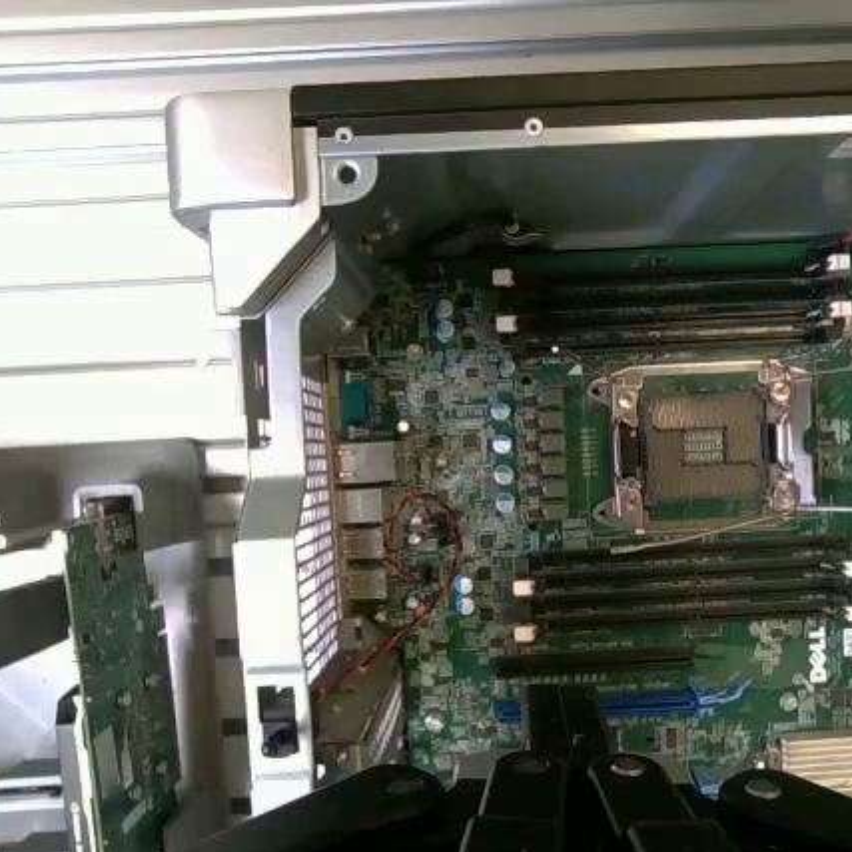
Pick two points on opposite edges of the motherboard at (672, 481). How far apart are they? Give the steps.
Physical size ≈ 23.6 cm
Edges: (664, 250), (683, 760)
Apparent size = √((683 - 664)² + (760 - 250)²) = 510 px
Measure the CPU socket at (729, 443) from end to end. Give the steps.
Physical size ≈ 8.6 cm
Edges: (612, 449), (803, 440)
Apparent size = √((803 - 612)² + (449 - 440)²) = 191 px
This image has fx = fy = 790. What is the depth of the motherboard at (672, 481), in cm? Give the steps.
Depth = focal length · physical size / apparent size = 790 · 23.6 / 510 = 36.6 cm
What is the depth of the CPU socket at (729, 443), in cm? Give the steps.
Depth = focal length · physical size / apparent size = 790 · 8.6 / 191 = 35.6 cm
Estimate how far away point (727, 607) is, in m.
0.360
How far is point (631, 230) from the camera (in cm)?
33.8
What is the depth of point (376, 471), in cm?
33.1
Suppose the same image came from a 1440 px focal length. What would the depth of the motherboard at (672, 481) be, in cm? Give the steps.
Depth = focal length · physical size / apparent size = 1440 · 23.6 / 510 = 66.6 cm
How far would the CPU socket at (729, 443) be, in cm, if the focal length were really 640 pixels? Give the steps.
Depth = focal length · physical size / apparent size = 640 · 8.6 / 191 = 28.8 cm
